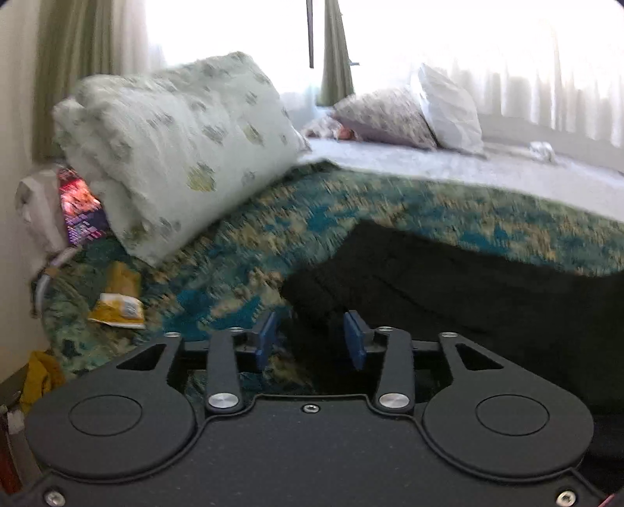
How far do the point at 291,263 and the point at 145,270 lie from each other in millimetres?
162

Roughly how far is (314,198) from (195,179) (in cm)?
19.3

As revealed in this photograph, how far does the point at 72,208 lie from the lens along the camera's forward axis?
354mm

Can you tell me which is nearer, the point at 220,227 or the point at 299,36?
the point at 220,227

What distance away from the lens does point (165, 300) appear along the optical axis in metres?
0.24

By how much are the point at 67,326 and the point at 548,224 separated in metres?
0.63

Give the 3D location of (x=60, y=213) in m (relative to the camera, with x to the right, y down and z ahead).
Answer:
(-0.407, -0.053, 0.343)

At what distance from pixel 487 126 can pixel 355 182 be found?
1.22 metres

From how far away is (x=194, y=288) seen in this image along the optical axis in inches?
9.50

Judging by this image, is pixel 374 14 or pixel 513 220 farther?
pixel 374 14

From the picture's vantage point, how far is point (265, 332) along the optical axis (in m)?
0.11

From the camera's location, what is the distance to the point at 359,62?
1449mm

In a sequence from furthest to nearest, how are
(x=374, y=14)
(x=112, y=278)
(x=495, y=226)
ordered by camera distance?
(x=374, y=14) → (x=495, y=226) → (x=112, y=278)

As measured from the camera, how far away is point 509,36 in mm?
938

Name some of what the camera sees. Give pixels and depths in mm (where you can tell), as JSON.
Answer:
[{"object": "pants", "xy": [448, 281]}, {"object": "colourful box", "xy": [79, 210], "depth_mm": 357}, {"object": "grey sheet", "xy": [448, 167], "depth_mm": 650}, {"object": "yellow packet", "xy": [116, 307], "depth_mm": 202}, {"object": "large folded floral quilt", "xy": [175, 155], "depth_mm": 323}, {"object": "patterned blue-green bedspread", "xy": [242, 249], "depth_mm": 320}]

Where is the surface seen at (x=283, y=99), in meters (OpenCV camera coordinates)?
(-0.136, -0.749, 1.354)

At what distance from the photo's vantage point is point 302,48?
142.8 centimetres

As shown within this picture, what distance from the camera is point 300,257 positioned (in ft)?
0.99
